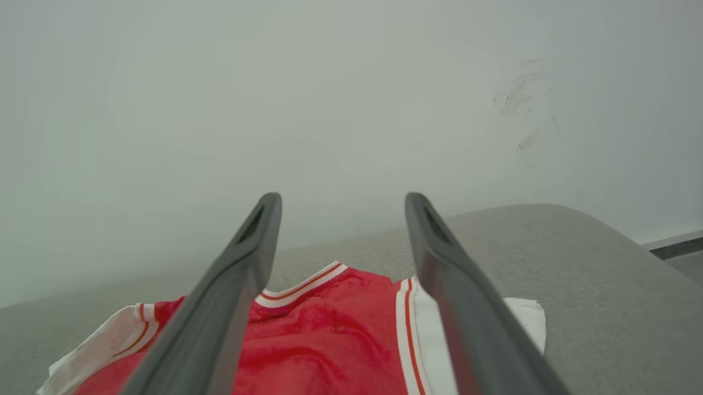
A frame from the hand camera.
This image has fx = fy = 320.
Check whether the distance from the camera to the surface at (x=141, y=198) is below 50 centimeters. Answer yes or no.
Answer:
no
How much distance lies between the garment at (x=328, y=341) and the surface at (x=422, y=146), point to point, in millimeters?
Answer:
about 410 millimeters
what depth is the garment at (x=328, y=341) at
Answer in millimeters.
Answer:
about 267 millimeters
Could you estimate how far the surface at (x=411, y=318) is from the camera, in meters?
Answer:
about 0.278 meters
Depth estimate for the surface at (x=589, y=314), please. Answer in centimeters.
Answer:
about 27.7 centimeters
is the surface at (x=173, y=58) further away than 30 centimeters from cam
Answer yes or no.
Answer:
yes
